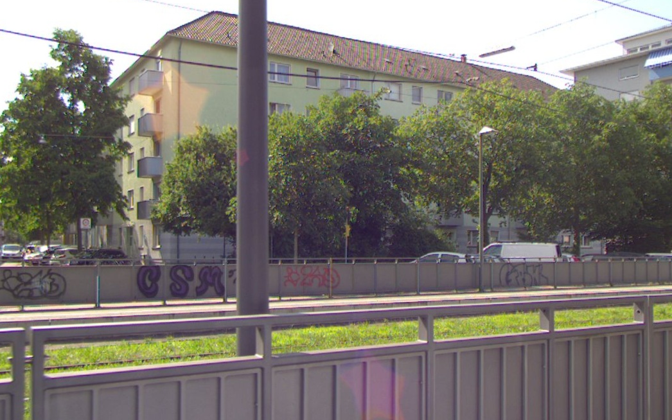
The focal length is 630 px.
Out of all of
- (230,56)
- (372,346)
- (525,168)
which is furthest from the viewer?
(525,168)

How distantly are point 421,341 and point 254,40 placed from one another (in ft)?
26.6

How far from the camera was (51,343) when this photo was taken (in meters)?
9.47

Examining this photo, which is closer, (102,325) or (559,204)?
(102,325)

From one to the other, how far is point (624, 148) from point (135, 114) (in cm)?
3353

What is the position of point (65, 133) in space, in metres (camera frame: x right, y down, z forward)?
(-16.97, -4.60, 38.80)

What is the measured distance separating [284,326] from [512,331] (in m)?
3.88

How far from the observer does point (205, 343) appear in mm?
9281

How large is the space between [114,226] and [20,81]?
49.6 ft

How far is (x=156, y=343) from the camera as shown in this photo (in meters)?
9.26

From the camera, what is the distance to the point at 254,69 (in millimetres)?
2281

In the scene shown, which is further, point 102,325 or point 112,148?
point 112,148

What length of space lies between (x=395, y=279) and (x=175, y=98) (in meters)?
27.5

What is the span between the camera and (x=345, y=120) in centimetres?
2999

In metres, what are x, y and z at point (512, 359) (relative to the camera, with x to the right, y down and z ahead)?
(2.26, 1.86, 8.22)

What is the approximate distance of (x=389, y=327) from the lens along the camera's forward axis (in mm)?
11352

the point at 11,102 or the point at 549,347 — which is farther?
the point at 11,102

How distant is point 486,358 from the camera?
8.36 metres

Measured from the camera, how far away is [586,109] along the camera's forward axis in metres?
41.7

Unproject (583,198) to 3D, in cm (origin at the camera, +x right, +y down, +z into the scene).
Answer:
(1471, -65, 3883)

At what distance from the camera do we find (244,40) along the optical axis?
7.13 ft

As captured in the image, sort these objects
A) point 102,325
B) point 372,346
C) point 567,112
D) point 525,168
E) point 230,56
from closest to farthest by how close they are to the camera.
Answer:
1. point 230,56
2. point 372,346
3. point 102,325
4. point 525,168
5. point 567,112

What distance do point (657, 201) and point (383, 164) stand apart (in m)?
22.5
